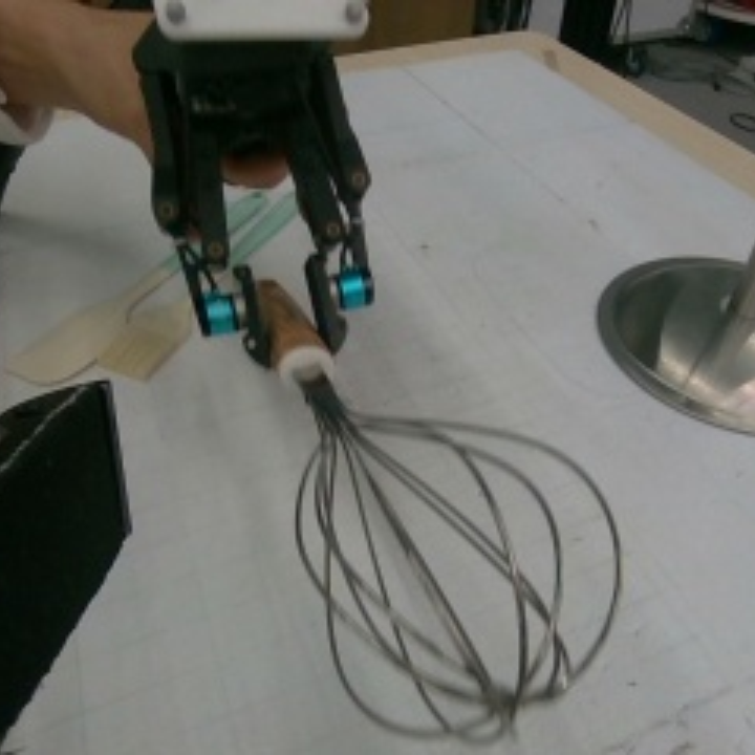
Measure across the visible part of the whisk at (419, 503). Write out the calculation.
Physical size ~ 12.9 cm
Edges: (297, 523), (586, 478)
Size in pixels = sqrt((586 - 297)**2 + (523 - 478)**2) = 292 px
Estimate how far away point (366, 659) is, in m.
0.25
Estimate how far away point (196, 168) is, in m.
0.25
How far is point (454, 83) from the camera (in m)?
0.64
